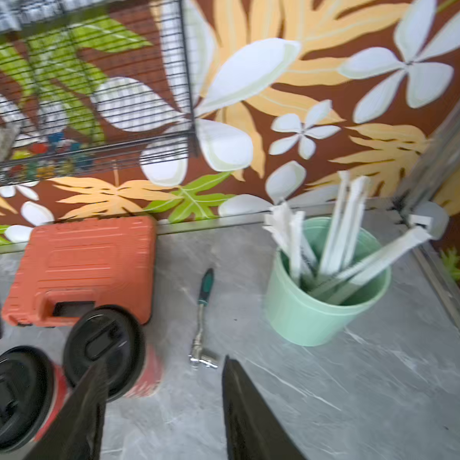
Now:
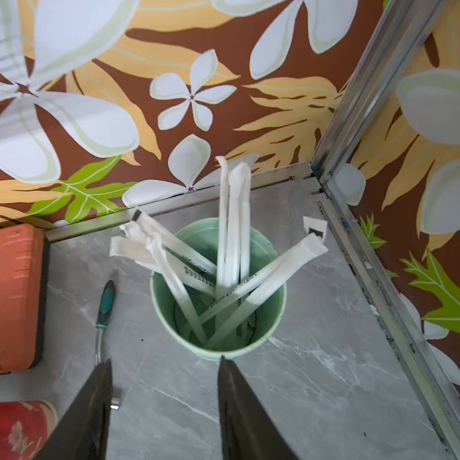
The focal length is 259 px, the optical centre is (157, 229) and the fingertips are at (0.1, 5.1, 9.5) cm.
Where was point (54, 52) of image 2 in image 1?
[218, 94]
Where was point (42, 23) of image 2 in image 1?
[219, 76]
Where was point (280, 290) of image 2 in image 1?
[381, 276]
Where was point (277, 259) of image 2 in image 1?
[381, 250]
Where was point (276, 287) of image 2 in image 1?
[378, 271]
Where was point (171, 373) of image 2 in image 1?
[262, 349]
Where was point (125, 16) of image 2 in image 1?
[274, 75]
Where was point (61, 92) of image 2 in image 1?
[211, 120]
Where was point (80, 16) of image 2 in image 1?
[245, 73]
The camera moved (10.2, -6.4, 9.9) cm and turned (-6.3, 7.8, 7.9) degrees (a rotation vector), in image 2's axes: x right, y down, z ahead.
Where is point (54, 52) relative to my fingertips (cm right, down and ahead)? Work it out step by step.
Match in image 1: (218, 94)
Lens distortion: small
Corrected for the turn = (218, 94) rotated by (6.3, -7.8, -7.9) degrees = (163, 53)
Parallax in x = 163 − 54 = 109 px
Pixels from centre = 163 − 157 = 6 px
Depth = (focal length × move right − pixels from centre × move ahead) / parallax = (259 × 10.2 − 6 × 9.9) / 109 = (2641.8 − 59.4) / 109 = 2582.4 / 109 = 23.7 cm
Right of the camera ≈ -9.5 cm
Down from the camera ≈ -15.1 cm
Offset = (right, down, depth) − fingertips = (-9.5, -15.1, 23.7) − (0.1, 5.1, 9.5) = (-9.6, -20.2, 14.2) cm
Between the fingers? no
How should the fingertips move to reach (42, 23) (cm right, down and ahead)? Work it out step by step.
Match in image 1: (219, 76)
Lens distortion: small
Corrected for the turn = (219, 76) rotated by (6.3, -7.8, -7.9) degrees = (161, 33)
Parallax in x = 161 − 42 = 119 px
Pixels from centre = 161 − 157 = 4 px
Depth = (focal length × move right − pixels from centre × move ahead) / parallax = (259 × 10.2 − 4 × 9.9) / 119 = (2641.8 − 39.6) / 119 = 2602.2 / 119 = 21.9 cm
Right of the camera ≈ -9.8 cm
Down from the camera ≈ -16.3 cm
Offset = (right, down, depth) − fingertips = (-9.8, -16.3, 21.9) − (0.1, 5.1, 9.5) = (-9.9, -21.4, 12.4) cm
Between the fingers? no
